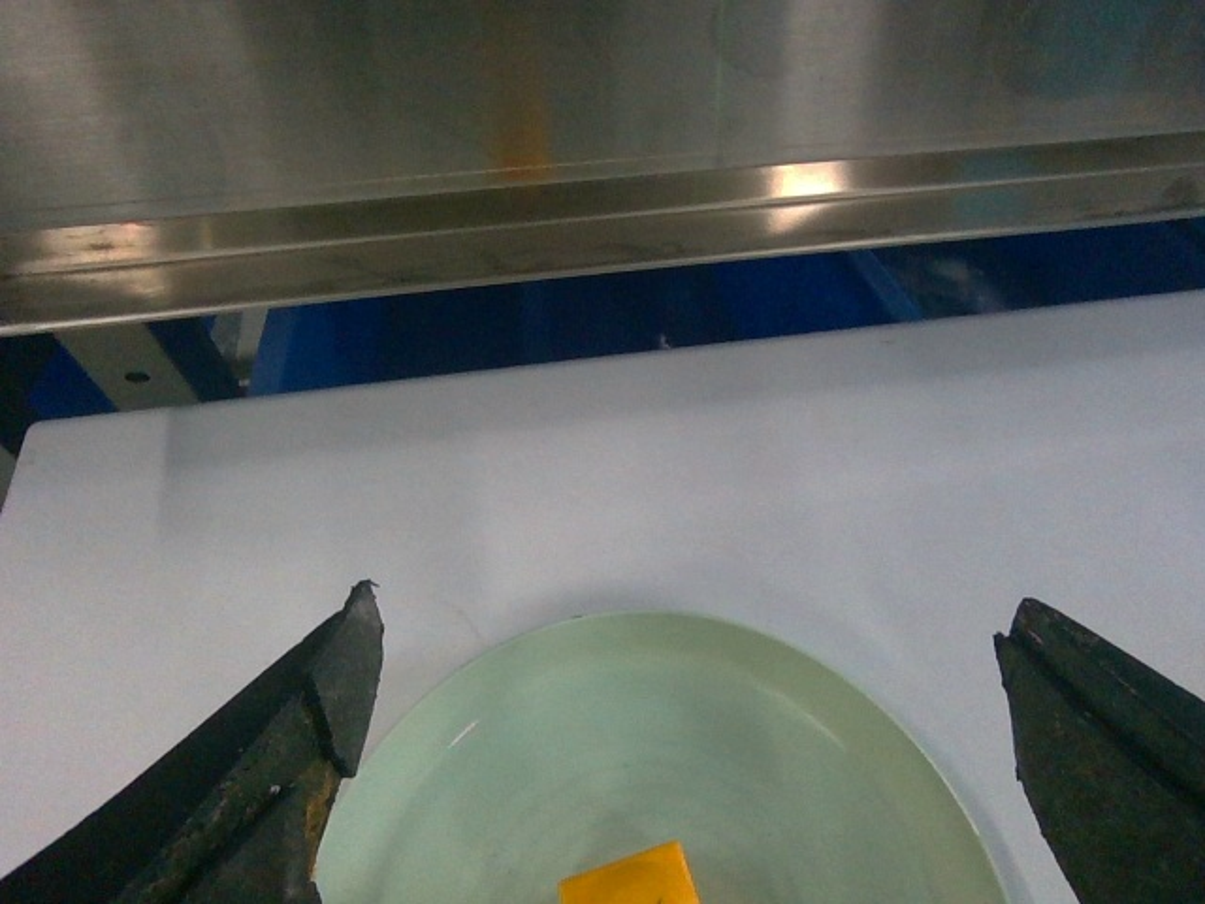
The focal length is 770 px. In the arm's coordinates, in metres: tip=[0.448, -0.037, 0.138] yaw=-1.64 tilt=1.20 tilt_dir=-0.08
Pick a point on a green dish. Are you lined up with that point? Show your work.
Green dish: at (791, 754)
Going straight down, the gripper lands at: (652, 859)
Gap right in the picture ≈ 0.041 m
Gap up in the picture ≈ 0.026 m
Picture right, in the arm's axes = (cos(yaw), sin(yaw)) = (cos(-1.64), sin(-1.64)) = (-0.069, -0.998)
Picture up, in the arm's axes = (-sin(yaw), cos(yaw)) = (0.998, -0.069)
Move = gap right × picture right + gap up × picture up = 0.041 × (-0.069, -0.998) + 0.026 × (0.998, -0.069) = (0.023, -0.043) m
New position = tip + move = (0.448, -0.037) + (0.023, -0.043) = (0.471, -0.080) m
Distance to move = √(0.023² + (-0.043)²) = 0.049 m
Lined up (within 0.02 m)? 0.049 ≥ 0.02, so no
